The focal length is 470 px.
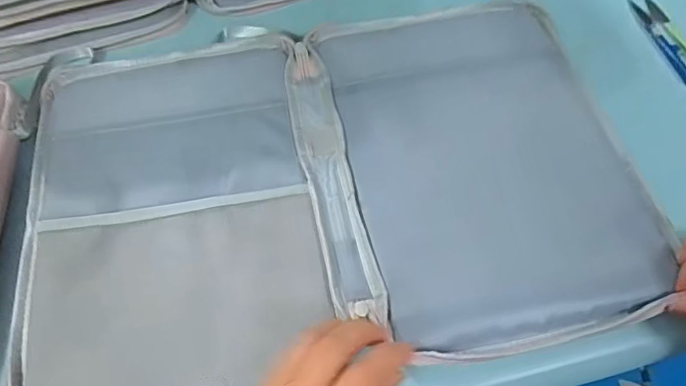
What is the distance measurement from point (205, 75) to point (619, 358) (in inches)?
15.61

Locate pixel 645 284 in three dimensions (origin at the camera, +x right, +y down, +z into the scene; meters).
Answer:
(0.204, 0.063, 0.328)

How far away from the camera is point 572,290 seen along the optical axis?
1.087ft

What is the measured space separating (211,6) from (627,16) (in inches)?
15.90

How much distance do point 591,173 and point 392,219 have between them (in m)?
0.162

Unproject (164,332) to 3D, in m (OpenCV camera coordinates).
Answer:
(-0.123, 0.096, 0.316)

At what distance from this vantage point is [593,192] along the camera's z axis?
1.225 feet

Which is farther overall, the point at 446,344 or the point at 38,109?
the point at 38,109

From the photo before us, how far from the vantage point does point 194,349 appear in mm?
311

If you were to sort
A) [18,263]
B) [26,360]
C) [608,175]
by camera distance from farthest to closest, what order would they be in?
1. [608,175]
2. [18,263]
3. [26,360]

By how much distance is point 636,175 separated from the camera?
0.376 meters

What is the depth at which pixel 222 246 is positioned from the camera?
0.347 meters

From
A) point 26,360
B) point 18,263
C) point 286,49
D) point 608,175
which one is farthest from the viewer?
point 286,49

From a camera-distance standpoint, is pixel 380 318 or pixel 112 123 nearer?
pixel 380 318

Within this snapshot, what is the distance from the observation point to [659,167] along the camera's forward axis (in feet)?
1.501

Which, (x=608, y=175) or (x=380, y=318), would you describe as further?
(x=608, y=175)

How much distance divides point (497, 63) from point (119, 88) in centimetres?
33.6

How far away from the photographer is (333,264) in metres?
0.335

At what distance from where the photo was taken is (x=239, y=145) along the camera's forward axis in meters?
0.392

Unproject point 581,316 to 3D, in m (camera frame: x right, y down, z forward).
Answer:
(0.156, 0.082, 0.316)

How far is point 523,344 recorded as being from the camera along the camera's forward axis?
310 mm

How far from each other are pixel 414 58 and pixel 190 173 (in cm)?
22.0

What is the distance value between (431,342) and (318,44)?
0.272 meters
